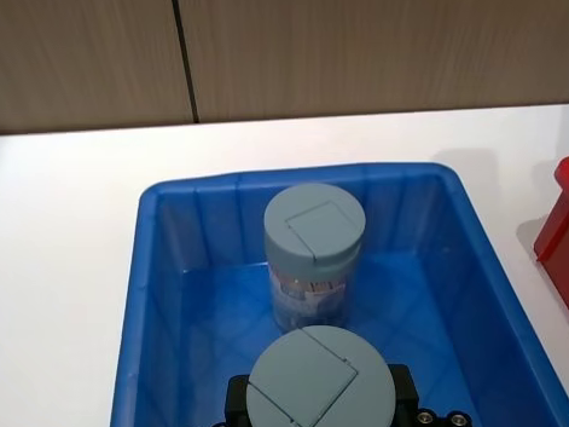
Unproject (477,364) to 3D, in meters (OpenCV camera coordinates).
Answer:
(0.097, 0.076, 0.233)

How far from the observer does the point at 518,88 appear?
1.416ft

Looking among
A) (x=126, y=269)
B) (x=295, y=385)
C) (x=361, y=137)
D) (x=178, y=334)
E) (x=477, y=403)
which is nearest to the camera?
(x=295, y=385)

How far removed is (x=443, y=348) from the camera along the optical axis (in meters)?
0.26

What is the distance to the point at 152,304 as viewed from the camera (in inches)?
8.36

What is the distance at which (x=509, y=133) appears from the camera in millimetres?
414

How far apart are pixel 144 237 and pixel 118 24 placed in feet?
0.65

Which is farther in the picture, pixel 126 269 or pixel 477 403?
pixel 126 269

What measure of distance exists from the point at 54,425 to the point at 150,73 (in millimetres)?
260

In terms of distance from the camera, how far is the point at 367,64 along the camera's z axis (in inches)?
15.71

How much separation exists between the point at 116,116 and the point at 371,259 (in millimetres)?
247

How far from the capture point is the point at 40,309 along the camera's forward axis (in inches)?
11.34

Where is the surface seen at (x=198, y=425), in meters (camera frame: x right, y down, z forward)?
(-0.043, 0.106, 0.234)

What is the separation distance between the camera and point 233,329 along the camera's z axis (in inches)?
10.65

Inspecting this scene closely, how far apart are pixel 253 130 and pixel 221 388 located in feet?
0.76

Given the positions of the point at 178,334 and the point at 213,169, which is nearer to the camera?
the point at 178,334

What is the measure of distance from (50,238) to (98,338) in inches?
3.59

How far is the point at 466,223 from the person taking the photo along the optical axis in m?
0.24

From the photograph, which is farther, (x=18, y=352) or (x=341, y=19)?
(x=341, y=19)

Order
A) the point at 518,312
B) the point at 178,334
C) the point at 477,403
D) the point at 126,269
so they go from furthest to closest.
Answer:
1. the point at 126,269
2. the point at 178,334
3. the point at 477,403
4. the point at 518,312

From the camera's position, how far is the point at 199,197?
0.26m

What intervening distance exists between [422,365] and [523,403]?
0.07 m

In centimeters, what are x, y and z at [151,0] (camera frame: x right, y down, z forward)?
(-9.4, -15.0, 34.4)
